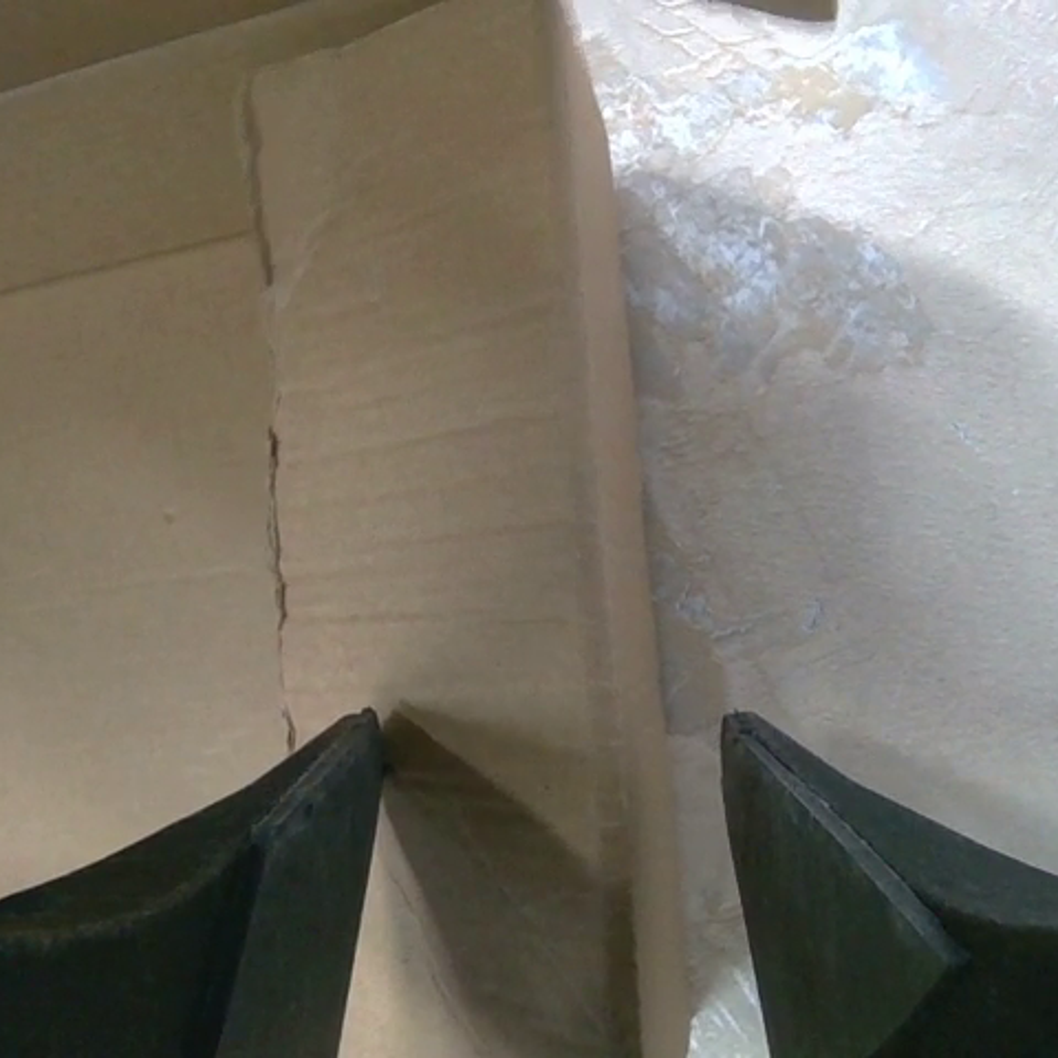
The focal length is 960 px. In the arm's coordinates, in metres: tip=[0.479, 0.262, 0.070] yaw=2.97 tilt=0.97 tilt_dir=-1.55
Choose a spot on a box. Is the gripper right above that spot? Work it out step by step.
Box: pixel (139, 408)
Going straight down, the gripper lands at: (552, 711)
Offset right in the picture ≈ -0.121 m
Offset up in the picture ≈ 0.070 m
Picture right, in the arm's axes = (cos(yaw), sin(yaw)) = (cos(2.97), sin(2.97)) = (-0.985, 0.171)
Picture up, in the arm's axes = (-sin(yaw), cos(yaw)) = (-0.171, -0.985)
Move = offset right · picture right + offset up · picture up = -0.121 · (-0.985, 0.171) + 0.070 · (-0.171, -0.985) = (0.107, -0.090) m
Target = tip + move = (0.479, 0.262) + (0.107, -0.090) = (0.586, 0.172) m
Distance to move = √(0.107² + (-0.090)²) = 0.140 m
Lined up (within 0.02 m)? 0.140 ≥ 0.02, so no
